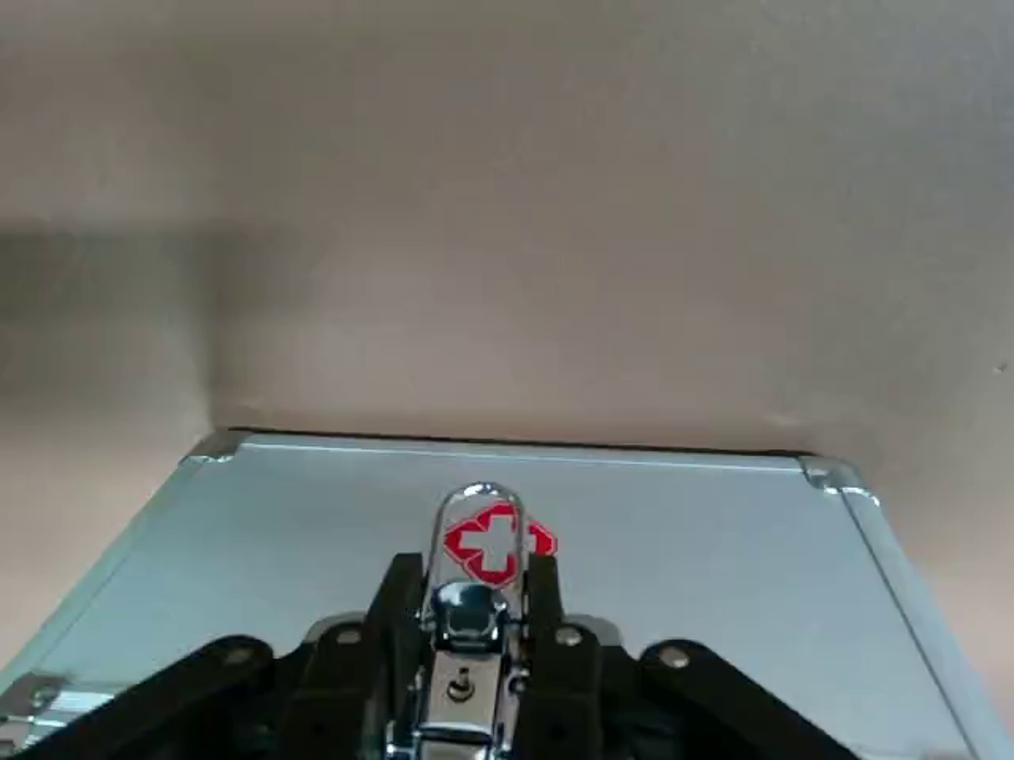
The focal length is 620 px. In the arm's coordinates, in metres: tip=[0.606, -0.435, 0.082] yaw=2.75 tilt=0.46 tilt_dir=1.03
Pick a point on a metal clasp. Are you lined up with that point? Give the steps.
Metal clasp: pixel (466, 649)
Spot straight below the gripper: (477, 587)
Error right in the picture: about 0.000 m
Error up in the picture: about -0.001 m
Picture right, in the arm's axes = (cos(yaw), sin(yaw)) = (cos(2.75), sin(2.75)) = (-0.924, 0.382)
Picture up, in the arm's axes = (-sin(yaw), cos(yaw)) = (-0.382, -0.924)
Move = error right * picture right + error up * picture up = 0.000 * (-0.924, 0.382) + (-0.001) * (-0.382, -0.924) = (0.000, 0.001) m
Goal = tip + move = (0.606, -0.435) + (0.000, 0.001) = (0.606, -0.434) m
Distance to move = sqrt(0.000^2 + 0.001^2) = 0.001 m
Lined up (within 0.02 m)? 0.001 < 0.02, so yes
